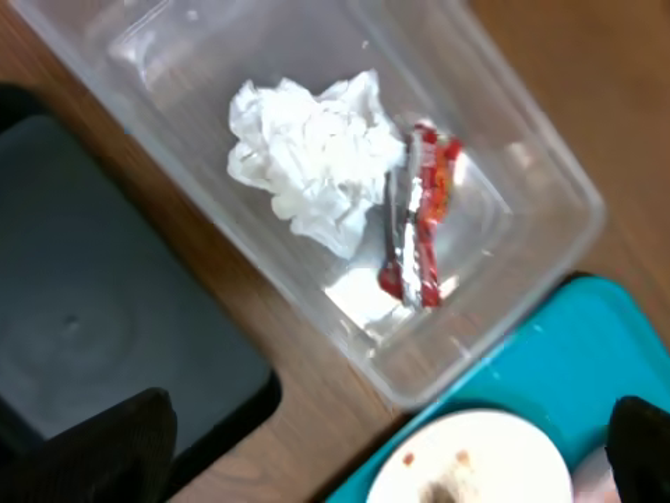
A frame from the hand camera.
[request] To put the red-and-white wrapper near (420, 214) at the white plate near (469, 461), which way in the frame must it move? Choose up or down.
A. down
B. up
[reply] A.
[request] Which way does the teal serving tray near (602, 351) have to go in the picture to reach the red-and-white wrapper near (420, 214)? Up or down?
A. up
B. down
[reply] A.
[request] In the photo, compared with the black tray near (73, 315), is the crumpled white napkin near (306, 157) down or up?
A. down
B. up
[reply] B.
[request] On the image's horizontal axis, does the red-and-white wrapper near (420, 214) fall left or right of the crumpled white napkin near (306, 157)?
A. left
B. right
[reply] B.
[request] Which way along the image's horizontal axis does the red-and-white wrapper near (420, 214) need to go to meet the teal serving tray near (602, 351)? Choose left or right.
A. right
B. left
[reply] A.
